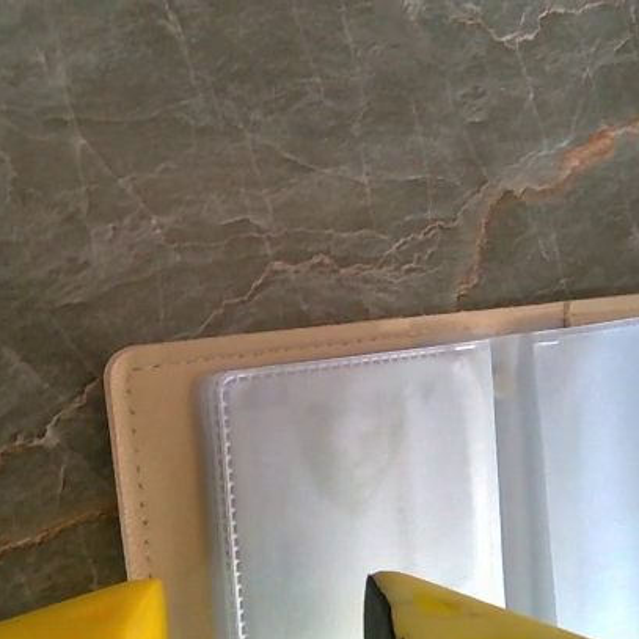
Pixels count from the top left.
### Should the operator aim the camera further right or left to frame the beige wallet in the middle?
left

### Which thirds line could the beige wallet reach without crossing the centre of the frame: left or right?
left

